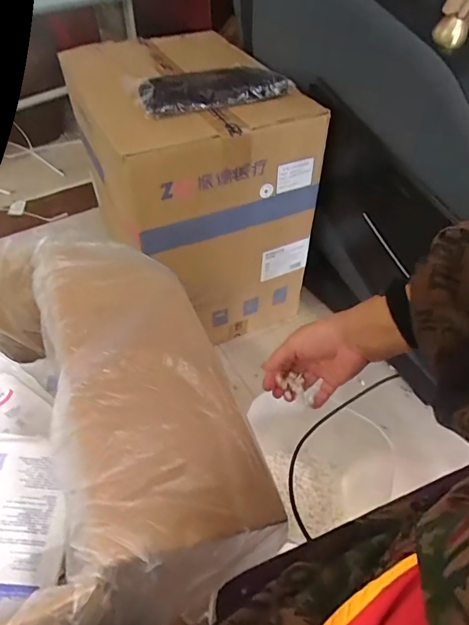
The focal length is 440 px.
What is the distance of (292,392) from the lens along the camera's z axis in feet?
1.88

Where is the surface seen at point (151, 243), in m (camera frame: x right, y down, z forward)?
(-0.165, -0.136, 0.874)

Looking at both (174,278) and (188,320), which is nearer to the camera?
(188,320)

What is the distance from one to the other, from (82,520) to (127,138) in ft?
2.39

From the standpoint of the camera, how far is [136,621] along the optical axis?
0.38 m

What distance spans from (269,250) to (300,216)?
0.350 feet

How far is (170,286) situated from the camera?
64.0 cm

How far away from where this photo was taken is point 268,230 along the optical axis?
1004 millimetres

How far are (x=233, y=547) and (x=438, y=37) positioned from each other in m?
0.76

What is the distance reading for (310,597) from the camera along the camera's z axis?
1.094 feet

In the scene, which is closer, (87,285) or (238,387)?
(87,285)

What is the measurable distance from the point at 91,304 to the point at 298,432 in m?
0.54

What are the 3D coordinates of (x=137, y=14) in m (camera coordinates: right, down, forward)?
(-0.466, -1.431, 2.121)

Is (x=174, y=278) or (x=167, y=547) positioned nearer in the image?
(x=167, y=547)

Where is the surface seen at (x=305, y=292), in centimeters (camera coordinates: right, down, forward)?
(22.2, -6.4, 137.9)

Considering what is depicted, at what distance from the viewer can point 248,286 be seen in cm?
111.7

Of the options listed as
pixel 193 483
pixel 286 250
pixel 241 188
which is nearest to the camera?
pixel 193 483

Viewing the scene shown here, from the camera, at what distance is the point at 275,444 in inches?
35.18

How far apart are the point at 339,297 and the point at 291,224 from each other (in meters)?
0.43

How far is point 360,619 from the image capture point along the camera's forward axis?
0.915 ft

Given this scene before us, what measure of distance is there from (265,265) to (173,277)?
0.44 meters

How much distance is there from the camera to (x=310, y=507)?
0.82 metres

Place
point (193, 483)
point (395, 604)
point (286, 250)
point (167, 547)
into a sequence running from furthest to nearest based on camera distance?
point (286, 250)
point (193, 483)
point (167, 547)
point (395, 604)
